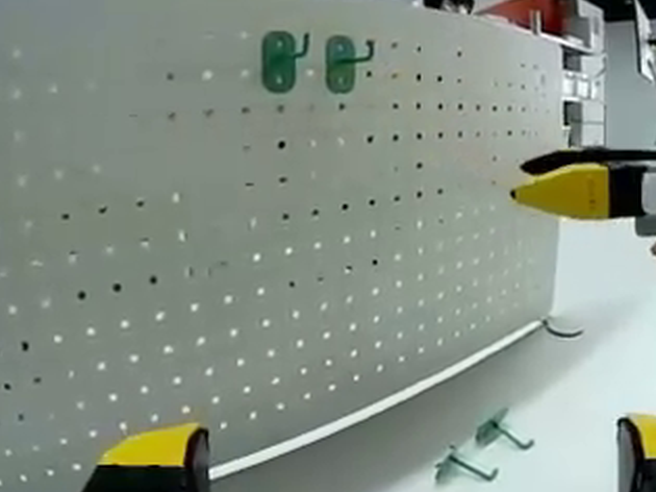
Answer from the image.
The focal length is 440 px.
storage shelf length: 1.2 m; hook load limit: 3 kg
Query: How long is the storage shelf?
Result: 1.2 m
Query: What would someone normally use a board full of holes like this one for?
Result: It is normally used for hanging tools and other items on hooks or pegs.
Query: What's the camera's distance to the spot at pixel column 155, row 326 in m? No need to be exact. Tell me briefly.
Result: Looks like 0.29 m.
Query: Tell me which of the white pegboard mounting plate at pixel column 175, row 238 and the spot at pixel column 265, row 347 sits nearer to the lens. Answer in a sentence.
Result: It looks like the white pegboard mounting plate at pixel column 175, row 238 is nearer.
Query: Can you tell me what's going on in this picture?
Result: A pale pegboard full of holes stands over a white surface, with green hooks both on the board and lying below it, and yellow-and-black gripper parts reaching in from the edges.
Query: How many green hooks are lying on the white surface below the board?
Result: Two hooks.
